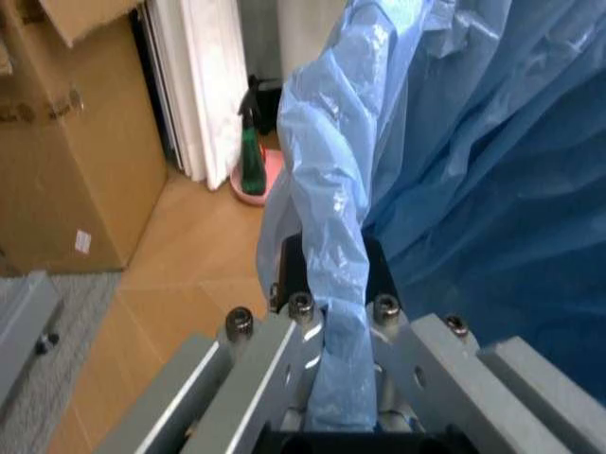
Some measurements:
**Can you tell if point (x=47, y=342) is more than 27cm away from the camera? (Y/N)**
Y

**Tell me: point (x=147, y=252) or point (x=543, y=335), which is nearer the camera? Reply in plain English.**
Point (x=543, y=335) sits closer.

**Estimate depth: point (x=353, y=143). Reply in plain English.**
10.3cm, roughly.

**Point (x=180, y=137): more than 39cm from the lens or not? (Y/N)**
Y

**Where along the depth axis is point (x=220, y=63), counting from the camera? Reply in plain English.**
Maybe 82.1cm.

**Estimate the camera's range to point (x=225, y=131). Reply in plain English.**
Roughly 89.4cm from the viewpoint.

